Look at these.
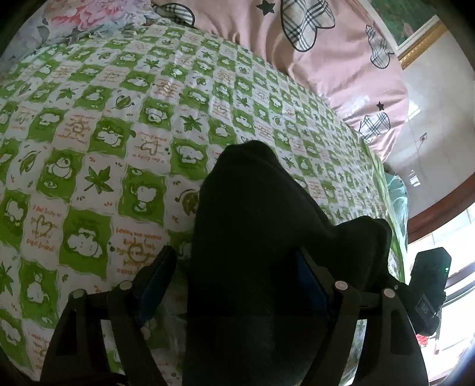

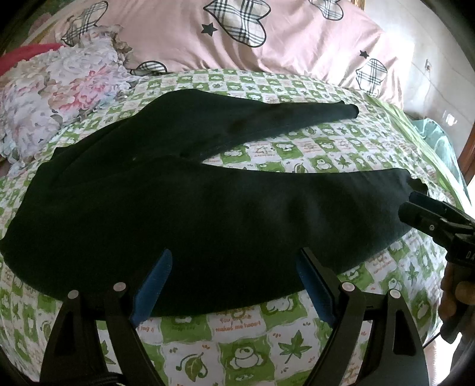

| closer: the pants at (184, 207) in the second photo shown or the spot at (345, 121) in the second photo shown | the pants at (184, 207) in the second photo shown |
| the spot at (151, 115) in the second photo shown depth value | 8.4 in |
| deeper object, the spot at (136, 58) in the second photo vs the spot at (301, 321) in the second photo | the spot at (136, 58) in the second photo |
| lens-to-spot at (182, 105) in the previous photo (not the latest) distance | 7.5 in |
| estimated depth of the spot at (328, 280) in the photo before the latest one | 3.1 in |
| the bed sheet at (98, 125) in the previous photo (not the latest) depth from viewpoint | 5.0 in |
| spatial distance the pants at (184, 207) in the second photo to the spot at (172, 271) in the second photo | 2.2 in |
